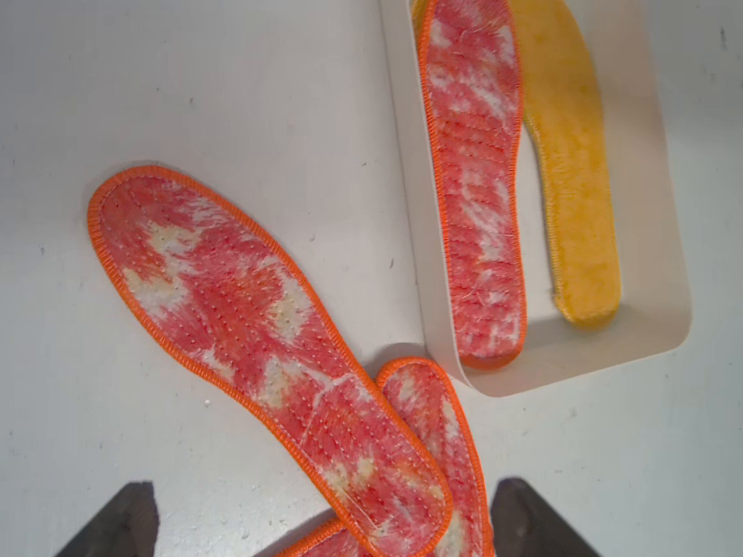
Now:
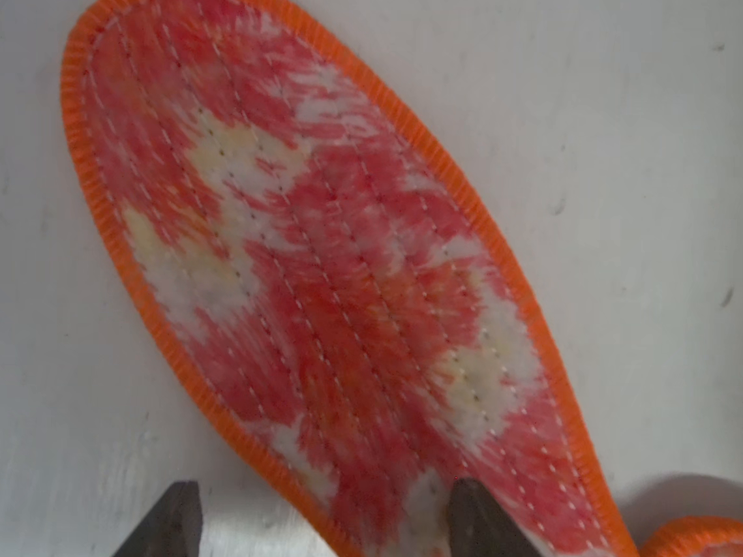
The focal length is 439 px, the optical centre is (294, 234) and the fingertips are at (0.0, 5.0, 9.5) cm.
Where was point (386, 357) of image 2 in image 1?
[247, 311]
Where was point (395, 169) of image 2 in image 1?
[237, 233]
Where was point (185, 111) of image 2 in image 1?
[145, 224]
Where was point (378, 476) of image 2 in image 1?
[251, 363]
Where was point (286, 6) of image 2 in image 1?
[182, 177]
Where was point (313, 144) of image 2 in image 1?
[201, 229]
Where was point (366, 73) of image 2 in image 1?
[219, 198]
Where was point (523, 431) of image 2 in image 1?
[308, 330]
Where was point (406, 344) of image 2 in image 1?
[254, 304]
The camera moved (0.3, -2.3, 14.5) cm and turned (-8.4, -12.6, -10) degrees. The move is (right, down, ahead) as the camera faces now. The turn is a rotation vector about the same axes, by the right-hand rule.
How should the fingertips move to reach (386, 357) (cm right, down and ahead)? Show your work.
Match in image 1: (247, 311)
Lens distortion: small
Without the rotation = (247, 311) rotated by (8.4, 12.6, 10) degrees = (337, 245)
Disparity in y = 245 - 357 = -112 px
Pixels from centre = 245 - 234 = 11 px
Depth = (focal length · move down - pixels from centre · move ahead) / disparity = (439 · (-2.3) - 11 · 14.5) / (-112) = (-1009.7 - 159.5) / (-112) = -1169.2 / (-112) = 10.4 cm
Right of the camera ≈ 2.2 cm
Down from the camera ≈ 2.7 cm
From the fingertips = (right, down, depth) - fingertips = (2.2, 2.7, 10.4) - (0.0, 5.0, 9.5) = (2.2, -2.3, 0.9) cm
Would closing now pinch that exact spot? no
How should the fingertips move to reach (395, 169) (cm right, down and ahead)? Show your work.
Match in image 1: (237, 233)
Lens distortion: small
Without the rotation = (237, 233) rotated by (8.4, 12.6, 10) degrees = (340, 167)
Disparity in x = 340 - 395 = -55 px
Pixels from centre = 340 - 294 = 46 px
Depth = (focal length · move right - pixels from centre · move ahead) / disparity = (439 · 0.3 - 46 · 14.5) / (-55) = (131.7 - 667) / (-55) = -535.3 / (-55) = 9.7 cm
Right of the camera = (x - centre x) · depth / focal length = (395 - 294) · 9.7 / 439 = 2.2 cm
Down from the camera = (y - centre y) · depth / focal length = (169 - 234) · 9.7 / 439 = -1.4 cm
From the fingertips = (right, down, depth) - fingertips = (2.2, -1.4, 9.7) - (0.0, 5.0, 9.5) = (2.2, -6.4, 0.2) cm
Would closing now pinch that exact spot? no
